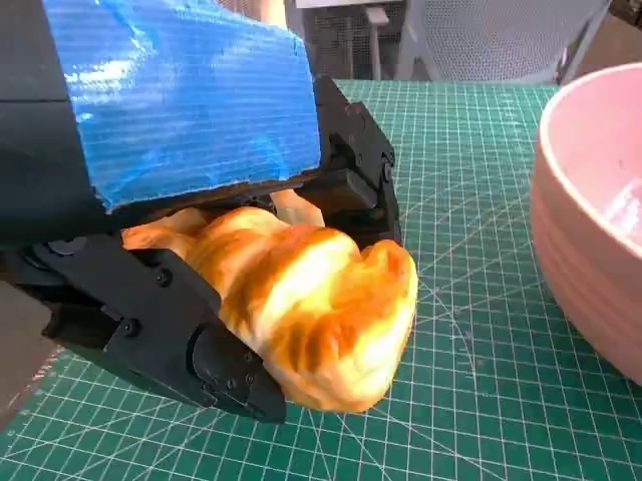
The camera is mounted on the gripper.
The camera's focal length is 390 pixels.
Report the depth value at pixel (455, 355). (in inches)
7.6 in.

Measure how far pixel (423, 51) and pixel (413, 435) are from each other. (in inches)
It's about 35.7 in.

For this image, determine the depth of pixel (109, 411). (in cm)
Maybe 18.3 cm.

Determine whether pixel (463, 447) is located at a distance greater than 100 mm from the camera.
Yep

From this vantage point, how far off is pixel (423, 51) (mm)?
887 mm or so.

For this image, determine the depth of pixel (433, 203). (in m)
Pixel (433, 203) sits about 0.278 m away.

